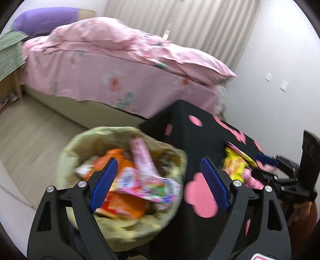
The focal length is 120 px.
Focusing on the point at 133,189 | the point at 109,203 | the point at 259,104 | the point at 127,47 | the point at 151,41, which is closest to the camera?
the point at 109,203

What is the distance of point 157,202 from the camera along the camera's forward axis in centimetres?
16.9

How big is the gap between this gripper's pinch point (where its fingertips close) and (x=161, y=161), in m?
0.121

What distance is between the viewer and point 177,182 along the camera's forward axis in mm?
203

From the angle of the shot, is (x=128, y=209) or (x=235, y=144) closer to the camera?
(x=128, y=209)

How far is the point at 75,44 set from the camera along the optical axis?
42.8 cm

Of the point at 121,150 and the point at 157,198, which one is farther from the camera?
the point at 121,150

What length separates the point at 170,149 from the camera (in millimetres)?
238

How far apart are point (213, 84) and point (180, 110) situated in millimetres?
215

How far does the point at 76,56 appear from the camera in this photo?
0.463 meters

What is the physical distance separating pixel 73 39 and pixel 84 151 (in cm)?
64.8

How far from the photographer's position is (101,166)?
0.207 m

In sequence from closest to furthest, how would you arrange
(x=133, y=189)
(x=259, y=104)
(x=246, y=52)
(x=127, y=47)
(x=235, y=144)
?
1. (x=133, y=189)
2. (x=235, y=144)
3. (x=127, y=47)
4. (x=259, y=104)
5. (x=246, y=52)

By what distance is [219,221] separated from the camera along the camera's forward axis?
0.147 m

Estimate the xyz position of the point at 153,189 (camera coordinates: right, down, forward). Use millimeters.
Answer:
(-9, 108, 194)

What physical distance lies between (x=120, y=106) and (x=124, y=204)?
0.506 metres

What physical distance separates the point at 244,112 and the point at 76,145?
5.349 ft

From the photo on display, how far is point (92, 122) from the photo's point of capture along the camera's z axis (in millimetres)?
719

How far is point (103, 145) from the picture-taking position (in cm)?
23.9

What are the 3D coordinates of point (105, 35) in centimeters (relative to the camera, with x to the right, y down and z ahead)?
(-22.0, -38.5, 37.0)

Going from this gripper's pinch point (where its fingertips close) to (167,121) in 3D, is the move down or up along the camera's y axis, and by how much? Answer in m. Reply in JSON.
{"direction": "up", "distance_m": 0.059}

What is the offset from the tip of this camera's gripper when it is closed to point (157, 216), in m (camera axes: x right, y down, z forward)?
(-0.002, 0.106, 0.028)

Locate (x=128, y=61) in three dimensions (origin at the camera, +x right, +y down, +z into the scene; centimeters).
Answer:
(-12.6, -28.2, 45.8)

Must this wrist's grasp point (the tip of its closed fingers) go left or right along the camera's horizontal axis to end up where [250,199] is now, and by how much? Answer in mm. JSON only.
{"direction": "right", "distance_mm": 59}

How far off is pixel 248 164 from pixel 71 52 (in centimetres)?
91.2

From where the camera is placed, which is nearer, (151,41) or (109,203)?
(109,203)

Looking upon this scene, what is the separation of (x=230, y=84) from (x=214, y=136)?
6.442 feet
